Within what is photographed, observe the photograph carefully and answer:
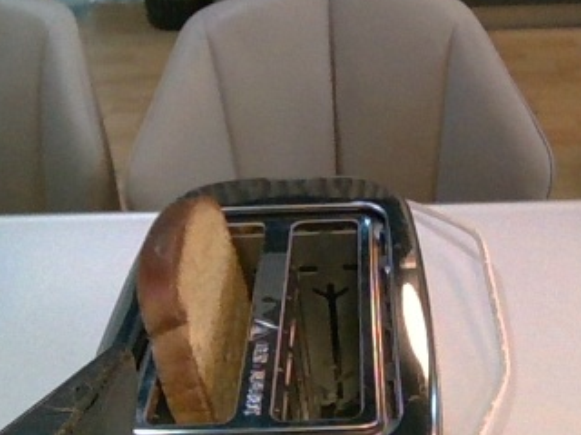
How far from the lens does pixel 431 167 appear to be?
889mm

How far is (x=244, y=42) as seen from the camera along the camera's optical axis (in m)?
0.881

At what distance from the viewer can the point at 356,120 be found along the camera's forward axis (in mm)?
907

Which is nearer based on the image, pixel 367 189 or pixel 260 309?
pixel 260 309

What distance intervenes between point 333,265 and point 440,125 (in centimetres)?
50.2

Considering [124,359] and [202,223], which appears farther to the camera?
[202,223]

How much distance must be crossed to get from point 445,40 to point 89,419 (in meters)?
0.826

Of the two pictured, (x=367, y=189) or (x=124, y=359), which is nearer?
(x=124, y=359)

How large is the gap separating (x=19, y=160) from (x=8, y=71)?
0.116 meters

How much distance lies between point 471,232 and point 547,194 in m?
0.187

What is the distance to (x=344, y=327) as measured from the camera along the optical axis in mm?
446

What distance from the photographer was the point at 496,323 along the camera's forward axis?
0.586 meters

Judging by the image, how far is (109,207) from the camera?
2.985ft

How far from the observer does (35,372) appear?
1.976 feet

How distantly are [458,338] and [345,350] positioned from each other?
0.162 metres

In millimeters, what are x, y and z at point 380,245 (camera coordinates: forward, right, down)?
(384, 49, 15)

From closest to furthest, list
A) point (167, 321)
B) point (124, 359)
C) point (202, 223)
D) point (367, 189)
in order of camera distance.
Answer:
point (124, 359), point (167, 321), point (202, 223), point (367, 189)

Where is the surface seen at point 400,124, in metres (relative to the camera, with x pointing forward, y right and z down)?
(0.889, 0.137, -0.116)

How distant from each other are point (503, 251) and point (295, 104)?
35.2 centimetres

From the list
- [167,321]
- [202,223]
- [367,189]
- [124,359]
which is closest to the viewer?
[124,359]

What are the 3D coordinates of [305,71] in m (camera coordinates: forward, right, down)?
(0.902, 0.021, -0.182)

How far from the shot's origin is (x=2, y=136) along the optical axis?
993mm

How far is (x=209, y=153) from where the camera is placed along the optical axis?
88.0cm
